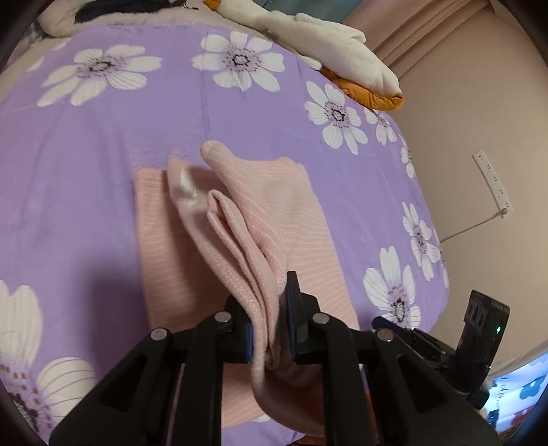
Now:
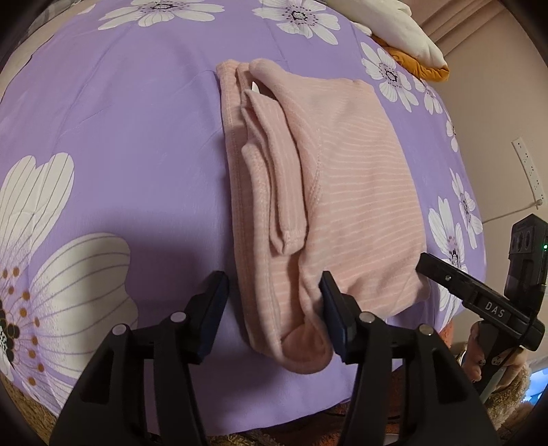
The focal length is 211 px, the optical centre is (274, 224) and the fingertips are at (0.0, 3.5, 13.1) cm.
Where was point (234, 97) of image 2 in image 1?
[147, 221]
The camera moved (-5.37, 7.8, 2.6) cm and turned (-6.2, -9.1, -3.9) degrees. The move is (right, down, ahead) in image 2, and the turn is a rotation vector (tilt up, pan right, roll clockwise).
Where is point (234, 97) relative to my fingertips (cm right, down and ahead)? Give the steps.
Match in image 1: (147, 221)
Lens distortion: too large to triangulate
Estimated depth ≈ 14.7 cm
Right of the camera ≈ -3.2 cm
Down from the camera ≈ -10.4 cm
Offset = (right, down, depth) - fingertips = (-3.2, -10.4, 14.7) - (0.0, 3.5, 13.1) = (-3.2, -13.9, 1.6) cm
Between the fingers? no
